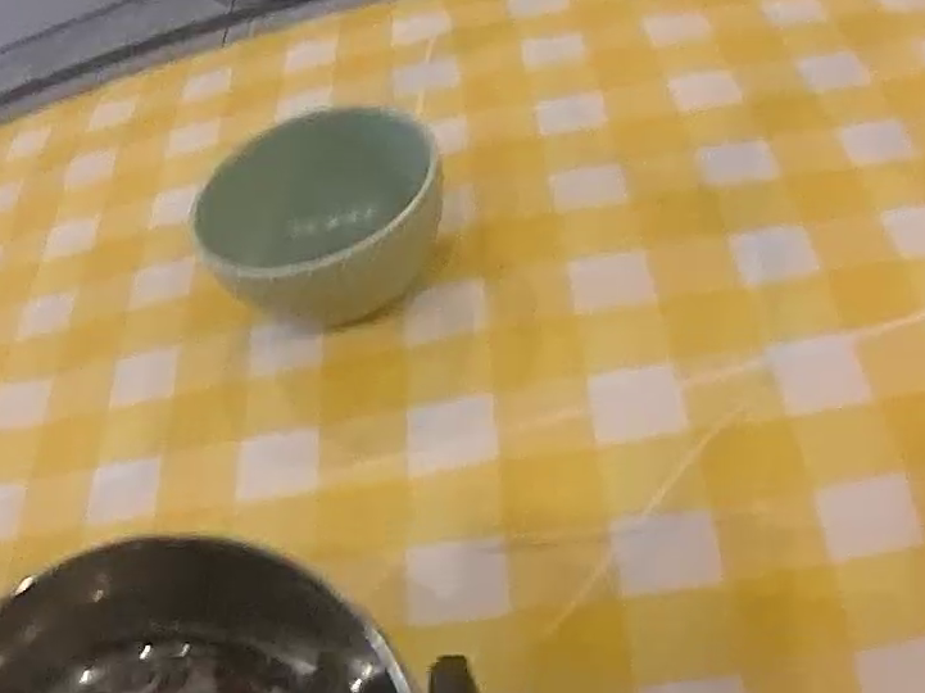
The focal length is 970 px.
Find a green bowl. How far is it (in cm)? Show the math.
Pixel: (323, 214)
Opposite edges: (198, 251), (441, 190)
Span in pixels = sqrt((441 - 198)^2 + (251 - 190)^2) = 251 px
Physical span: about 9.7 cm
Depth = focal length * physical span / span in pixels = 970 * 9.7 / 251 = 37.5 cm
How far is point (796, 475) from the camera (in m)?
0.296
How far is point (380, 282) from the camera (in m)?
0.350
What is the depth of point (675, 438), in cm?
31.7
